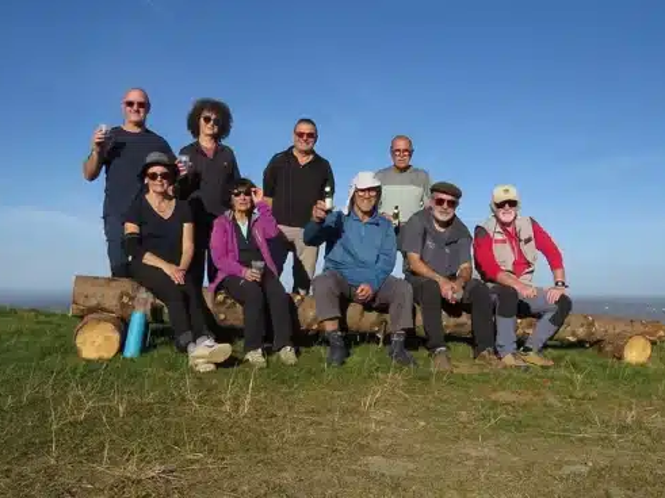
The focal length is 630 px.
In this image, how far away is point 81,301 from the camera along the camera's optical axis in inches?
323

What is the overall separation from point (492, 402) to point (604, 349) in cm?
385

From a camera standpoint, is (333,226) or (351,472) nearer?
(351,472)

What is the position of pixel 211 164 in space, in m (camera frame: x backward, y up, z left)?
(-8.71, 1.17, 1.66)

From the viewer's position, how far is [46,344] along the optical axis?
8471mm

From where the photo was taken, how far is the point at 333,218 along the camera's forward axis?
834cm

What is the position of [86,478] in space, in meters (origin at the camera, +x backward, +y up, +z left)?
(-3.76, -1.36, 1.46)

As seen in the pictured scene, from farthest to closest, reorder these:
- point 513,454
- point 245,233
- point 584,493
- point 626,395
point 245,233
point 626,395
point 513,454
point 584,493

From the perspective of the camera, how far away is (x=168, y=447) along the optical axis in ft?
14.2

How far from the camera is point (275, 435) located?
15.3ft

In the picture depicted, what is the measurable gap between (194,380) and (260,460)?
2350mm

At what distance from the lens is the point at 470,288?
8.15 meters

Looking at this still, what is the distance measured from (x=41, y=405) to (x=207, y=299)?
10.3 ft

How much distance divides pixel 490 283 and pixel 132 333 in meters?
4.68

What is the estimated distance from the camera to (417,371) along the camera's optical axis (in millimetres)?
7072

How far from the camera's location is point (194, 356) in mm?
6946

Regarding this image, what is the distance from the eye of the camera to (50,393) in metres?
5.68

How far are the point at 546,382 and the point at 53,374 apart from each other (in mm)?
5191

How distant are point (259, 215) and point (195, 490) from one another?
481 cm

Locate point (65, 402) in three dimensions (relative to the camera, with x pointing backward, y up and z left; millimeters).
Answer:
(-5357, -1299, 2254)

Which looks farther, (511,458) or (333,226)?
(333,226)

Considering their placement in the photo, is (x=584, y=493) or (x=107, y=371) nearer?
(x=584, y=493)

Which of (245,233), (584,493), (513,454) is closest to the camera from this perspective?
(584,493)
